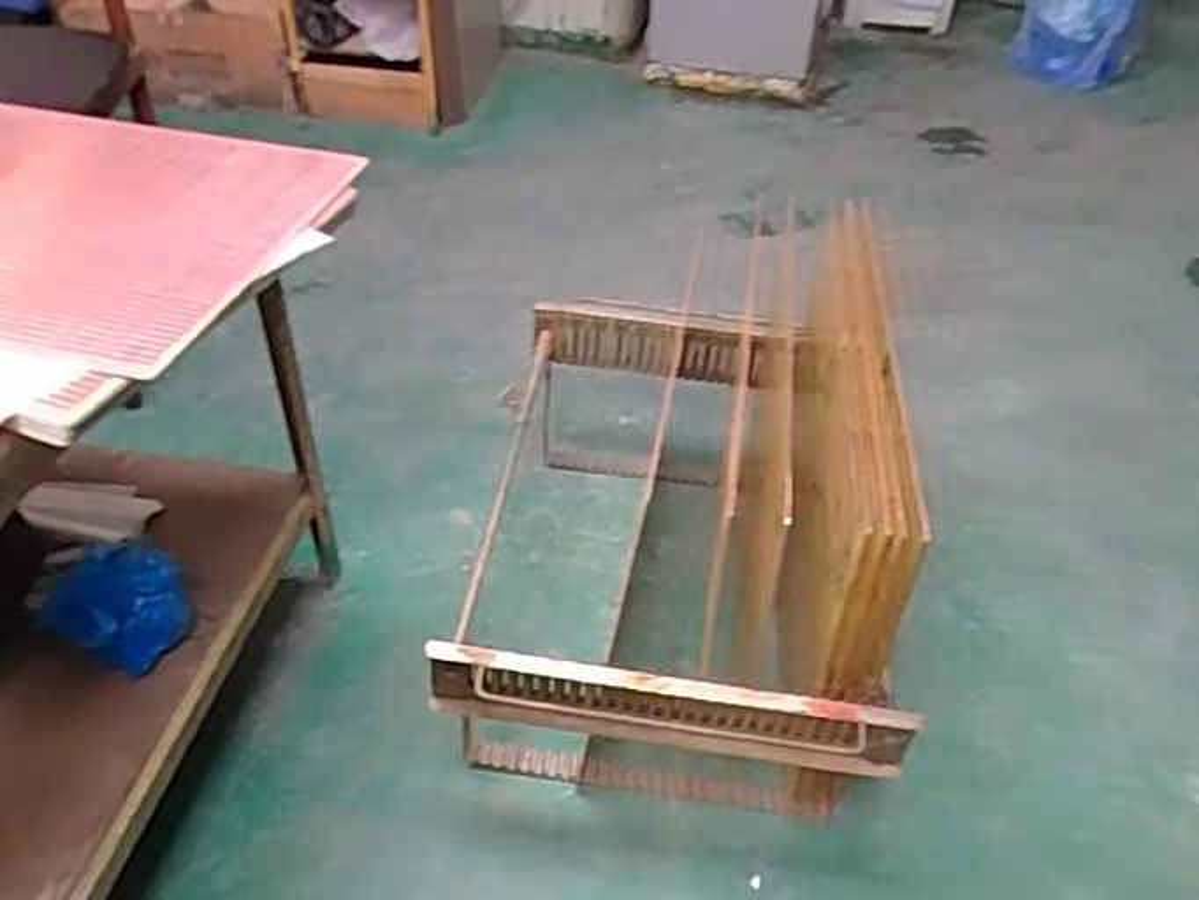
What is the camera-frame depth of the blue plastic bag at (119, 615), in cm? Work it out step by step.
Edges: (35, 584), (167, 652)
Actual size parallel to the image plane ≈ 13.0 cm
Size in pixels = √((167 − 35)² + (652 − 584)²) = 148 px
Focal length ≈ 1010 px
Distance from the camera = focal length × actual size / size in pixels = 1010 × 13.0 / 148 = 88.7 cm
